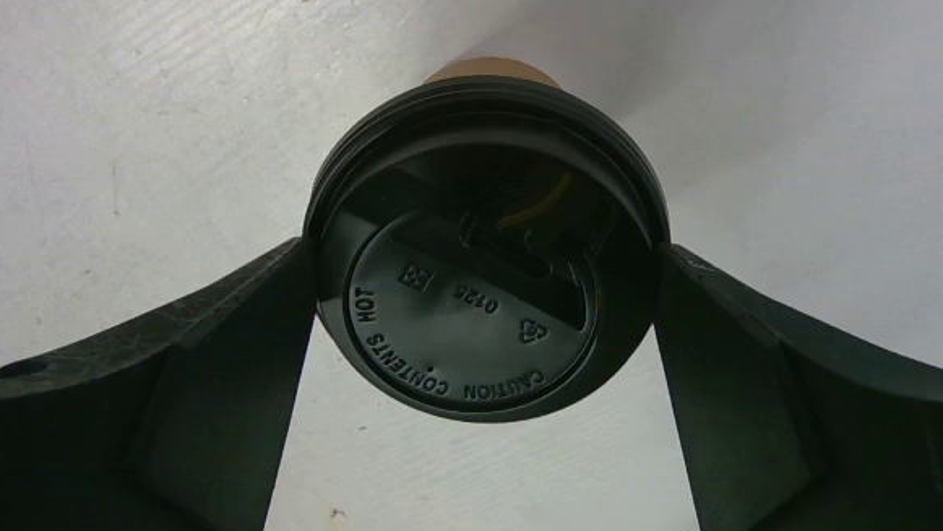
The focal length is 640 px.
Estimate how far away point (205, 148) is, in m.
0.24
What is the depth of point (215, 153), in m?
0.24
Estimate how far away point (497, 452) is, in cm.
30.3
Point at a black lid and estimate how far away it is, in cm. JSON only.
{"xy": [489, 218], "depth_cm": 13.7}
